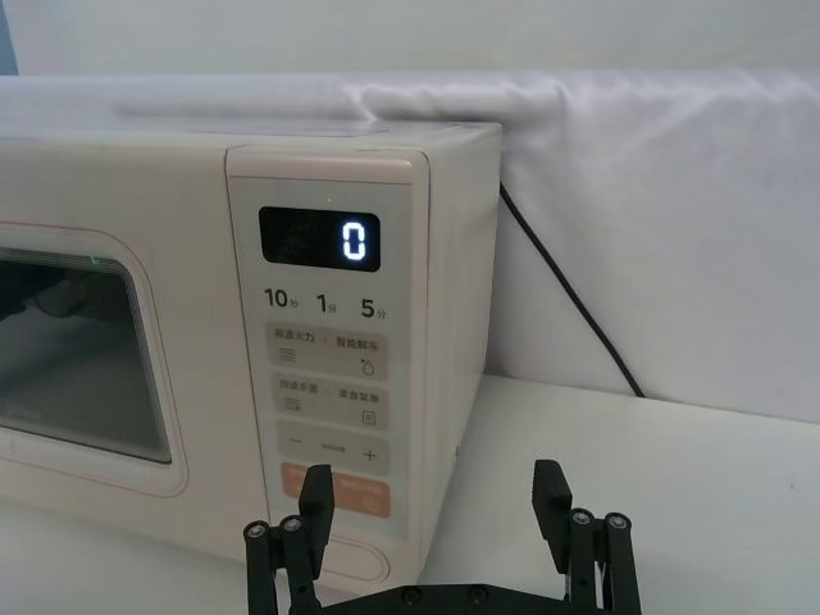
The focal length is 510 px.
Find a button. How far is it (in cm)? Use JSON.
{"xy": [311, 442], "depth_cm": 24.7}
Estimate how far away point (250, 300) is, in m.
0.23
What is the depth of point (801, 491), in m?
0.39
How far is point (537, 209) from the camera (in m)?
0.46
